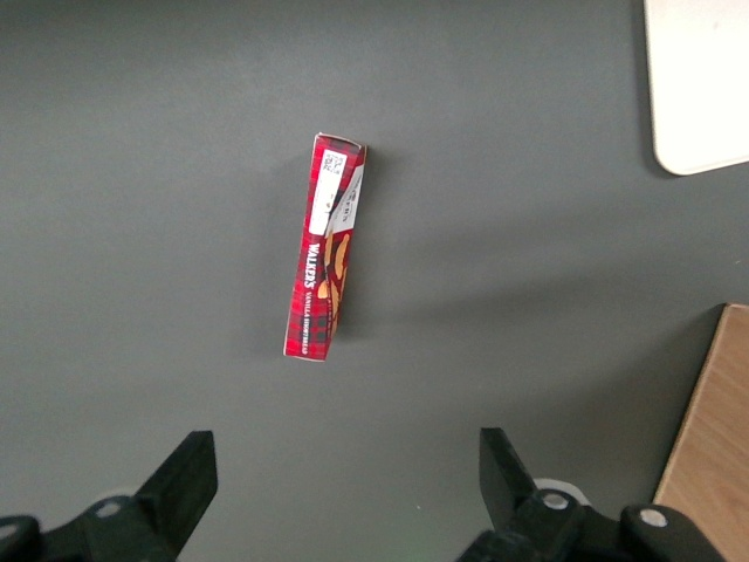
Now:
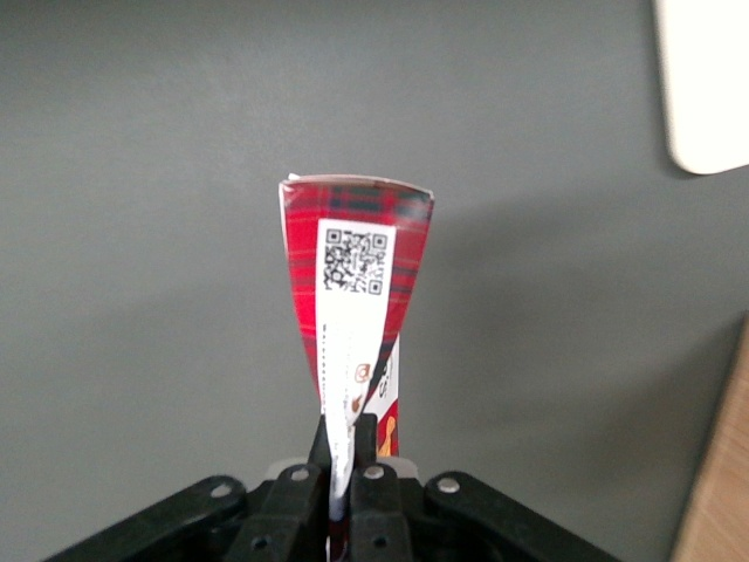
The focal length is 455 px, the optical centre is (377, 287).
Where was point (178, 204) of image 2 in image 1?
[210, 184]
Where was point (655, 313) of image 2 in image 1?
[636, 301]
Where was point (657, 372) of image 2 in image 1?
[636, 356]
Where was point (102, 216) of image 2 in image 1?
[145, 191]
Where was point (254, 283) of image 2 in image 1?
[273, 257]
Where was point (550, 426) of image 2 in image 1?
[534, 400]
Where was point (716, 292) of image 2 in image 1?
[694, 284]
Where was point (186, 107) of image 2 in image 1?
[221, 99]
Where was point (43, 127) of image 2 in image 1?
[100, 113]
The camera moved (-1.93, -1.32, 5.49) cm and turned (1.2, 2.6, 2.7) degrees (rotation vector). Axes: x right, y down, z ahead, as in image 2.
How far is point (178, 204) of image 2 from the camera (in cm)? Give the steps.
Match in image 1: (210, 184)
Lens distortion: small
With the camera's turn undone = (210, 184) rotated by (-1.2, -2.6, -2.7) degrees = (182, 201)
Shift in x = 182 − 178 = 4 px, too small to triangulate
Depth ≈ 42.8 cm
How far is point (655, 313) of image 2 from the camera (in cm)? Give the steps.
Match in image 1: (636, 301)
Lens distortion: small
With the camera's turn undone = (636, 301) rotated by (-1.2, -2.6, -2.7) degrees = (610, 299)
Shift in x = 610 − 655 = -45 px
Pixels from centre = 610 − 377 = 233 px
Depth = (focal length × move right − pixels from centre × move ahead) / shift = (455 × (-1.93) − 233 × 5.49) / (-45) = (-878.15 − 1279.17) / (-45) = -2157.32 / (-45) = 47.9 cm
